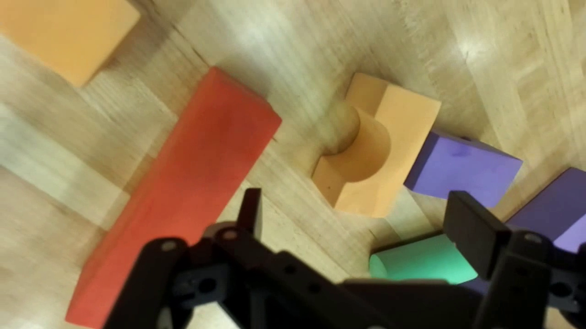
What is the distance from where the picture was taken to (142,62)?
0.548 feet

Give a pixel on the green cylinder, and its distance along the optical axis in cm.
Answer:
[423,260], 24.8 cm

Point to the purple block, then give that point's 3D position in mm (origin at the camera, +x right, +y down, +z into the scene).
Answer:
[467,167], at (107, 2, 207)

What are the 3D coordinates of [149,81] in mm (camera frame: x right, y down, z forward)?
(-74, -42, 172)

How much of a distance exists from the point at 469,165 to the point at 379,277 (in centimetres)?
10.8

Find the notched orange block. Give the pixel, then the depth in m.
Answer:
(405, 146), 0.185 m

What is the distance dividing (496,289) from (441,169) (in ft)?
0.42

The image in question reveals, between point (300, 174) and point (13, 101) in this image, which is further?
point (300, 174)

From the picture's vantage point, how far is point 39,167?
17.5cm

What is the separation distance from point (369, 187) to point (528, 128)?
0.16 metres

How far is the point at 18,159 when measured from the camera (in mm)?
171

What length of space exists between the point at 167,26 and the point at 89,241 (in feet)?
0.44

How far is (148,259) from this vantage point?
99mm

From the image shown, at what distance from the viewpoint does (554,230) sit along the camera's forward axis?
0.27m

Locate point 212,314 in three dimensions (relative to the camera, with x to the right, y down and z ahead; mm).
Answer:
(-61, 113, 252)

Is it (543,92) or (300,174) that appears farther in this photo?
(543,92)

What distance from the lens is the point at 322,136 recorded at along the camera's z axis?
0.699 feet

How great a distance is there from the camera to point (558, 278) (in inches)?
4.30

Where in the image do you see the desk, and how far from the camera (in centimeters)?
(503,91), 23.8 centimeters

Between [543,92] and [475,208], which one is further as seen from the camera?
[543,92]

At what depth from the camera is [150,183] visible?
0.16 metres

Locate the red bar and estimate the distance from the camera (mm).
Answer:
(190, 183), 161 mm
